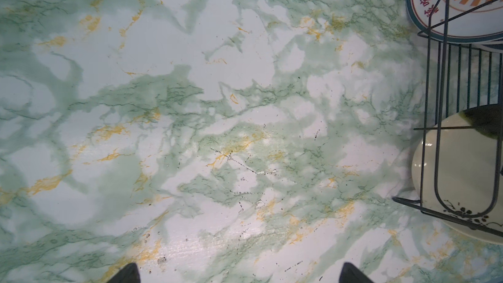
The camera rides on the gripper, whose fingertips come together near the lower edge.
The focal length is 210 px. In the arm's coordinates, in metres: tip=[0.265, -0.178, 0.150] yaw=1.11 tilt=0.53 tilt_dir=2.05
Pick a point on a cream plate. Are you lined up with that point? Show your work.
Cream plate: at (467, 146)
Going straight down, the gripper lands at: (194, 201)
Error right in the image: about 0.391 m
Error up in the image: about 0.053 m
Image right, in the arm's axes = (cos(yaw), sin(yaw)) = (cos(1.11), sin(1.11)) = (0.445, 0.896)
Image up, in the arm's axes = (-sin(yaw), cos(yaw)) = (-0.896, 0.445)
Move = error right * image right + error up * image up = 0.391 * (0.445, 0.896) + 0.053 * (-0.896, 0.445) = (0.127, 0.374) m
Target = tip + move = (0.265, -0.178) + (0.127, 0.374) = (0.392, 0.196) m
Length of the move = sqrt(0.127^2 + 0.374^2) = 0.395 m
Lined up (within 0.02 m)? 0.395 >= 0.02, so no
